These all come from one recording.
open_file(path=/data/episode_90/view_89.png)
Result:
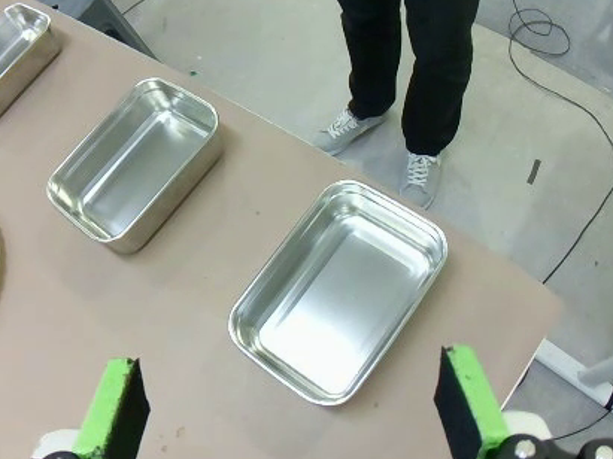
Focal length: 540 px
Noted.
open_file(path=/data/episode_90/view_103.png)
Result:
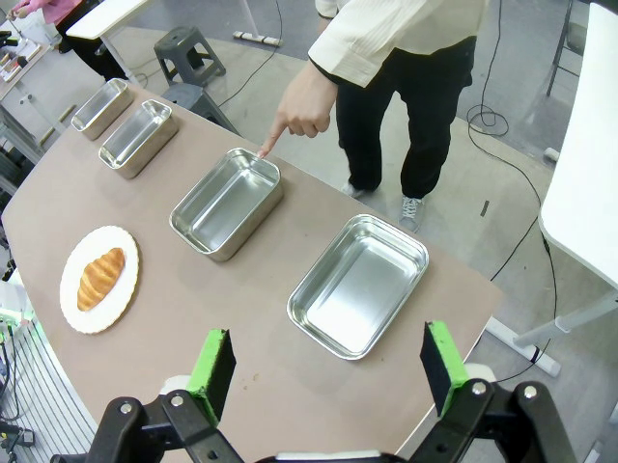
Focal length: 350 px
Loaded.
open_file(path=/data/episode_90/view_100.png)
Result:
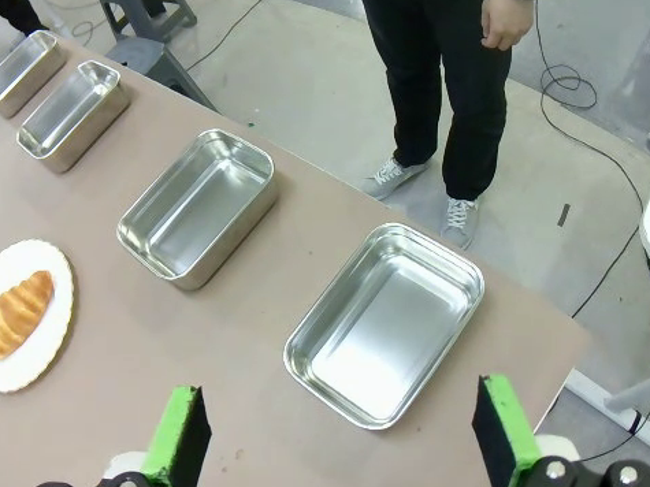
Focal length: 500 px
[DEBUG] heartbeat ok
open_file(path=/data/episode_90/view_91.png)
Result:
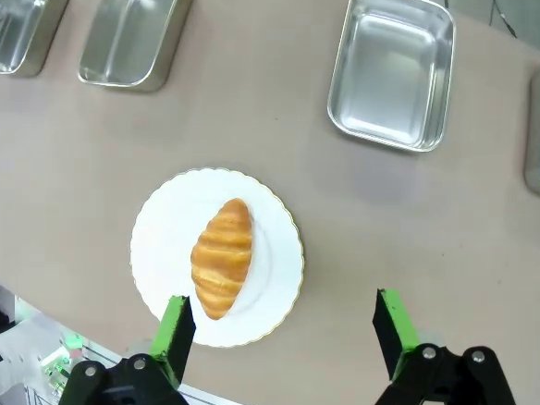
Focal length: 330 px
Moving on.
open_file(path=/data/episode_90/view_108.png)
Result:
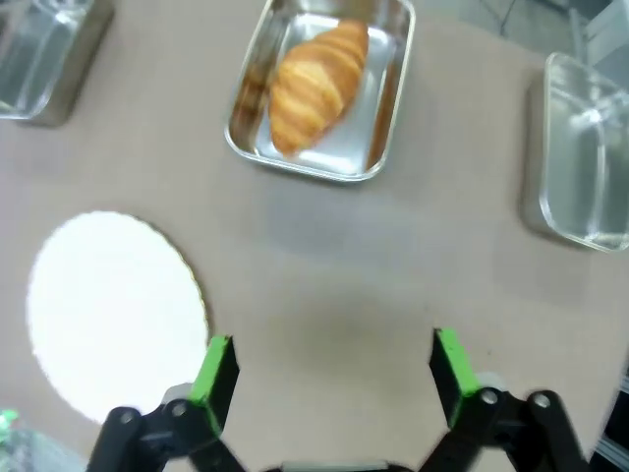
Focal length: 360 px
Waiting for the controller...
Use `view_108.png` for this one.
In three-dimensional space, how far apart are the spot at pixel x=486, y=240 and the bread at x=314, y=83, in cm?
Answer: 21.0
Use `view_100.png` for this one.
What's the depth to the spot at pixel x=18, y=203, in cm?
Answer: 69.0
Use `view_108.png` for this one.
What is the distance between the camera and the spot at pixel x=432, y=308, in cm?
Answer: 30.4
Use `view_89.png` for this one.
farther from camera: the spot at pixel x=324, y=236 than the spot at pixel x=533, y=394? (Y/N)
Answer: N
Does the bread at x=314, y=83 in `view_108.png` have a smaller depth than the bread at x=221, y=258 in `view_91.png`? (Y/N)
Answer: Y
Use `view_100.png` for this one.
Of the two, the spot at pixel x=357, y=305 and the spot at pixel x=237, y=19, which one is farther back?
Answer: spot at pixel x=237, y=19
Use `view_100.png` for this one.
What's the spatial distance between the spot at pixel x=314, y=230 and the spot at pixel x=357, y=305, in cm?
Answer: 10.7
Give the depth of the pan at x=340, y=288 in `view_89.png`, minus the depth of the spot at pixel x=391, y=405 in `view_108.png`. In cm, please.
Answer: 21.0
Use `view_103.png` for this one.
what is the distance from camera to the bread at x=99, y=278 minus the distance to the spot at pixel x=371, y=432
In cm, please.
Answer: 14.9
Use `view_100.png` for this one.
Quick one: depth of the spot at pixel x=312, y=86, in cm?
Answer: 193.4
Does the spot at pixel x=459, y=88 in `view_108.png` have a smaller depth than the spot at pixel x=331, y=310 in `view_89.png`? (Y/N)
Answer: Y
